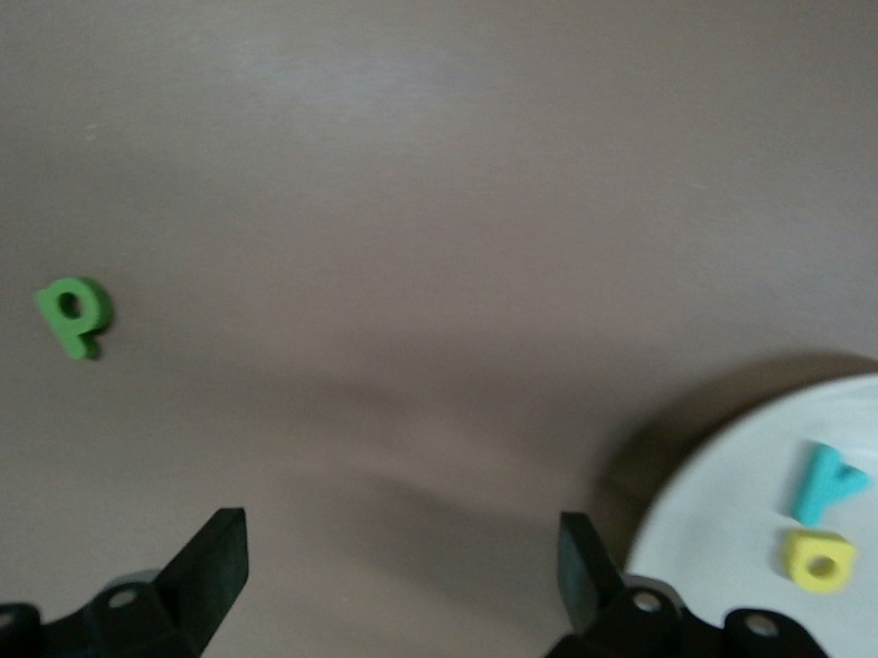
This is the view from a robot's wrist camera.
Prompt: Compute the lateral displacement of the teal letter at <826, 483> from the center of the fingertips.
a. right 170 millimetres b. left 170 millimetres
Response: a

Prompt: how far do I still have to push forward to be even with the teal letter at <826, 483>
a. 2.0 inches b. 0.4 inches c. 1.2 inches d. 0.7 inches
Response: a

